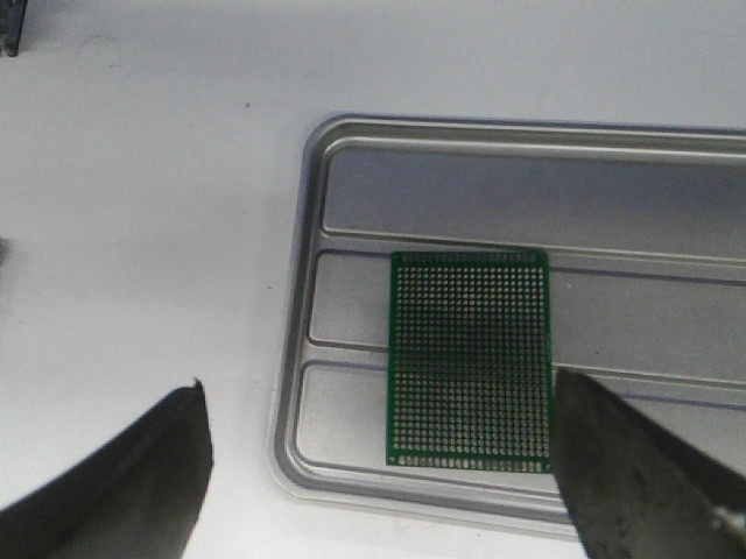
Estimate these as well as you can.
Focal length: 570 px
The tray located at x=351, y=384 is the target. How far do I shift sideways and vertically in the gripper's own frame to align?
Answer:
To line the gripper up with the tray located at x=351, y=384 in its own frame, it should move 1.1 cm to the left and 4.9 cm down.
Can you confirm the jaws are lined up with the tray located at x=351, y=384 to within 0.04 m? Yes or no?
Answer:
No
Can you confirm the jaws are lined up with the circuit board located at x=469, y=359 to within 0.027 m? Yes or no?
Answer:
No
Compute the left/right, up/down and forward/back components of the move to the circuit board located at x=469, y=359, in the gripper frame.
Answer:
Shift 3.4 cm to the right, 3.8 cm down and 9.3 cm forward.
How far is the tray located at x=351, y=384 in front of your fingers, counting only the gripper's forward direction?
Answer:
It's 9.2 cm.
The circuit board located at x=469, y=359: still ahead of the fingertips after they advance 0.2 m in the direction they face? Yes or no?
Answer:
No
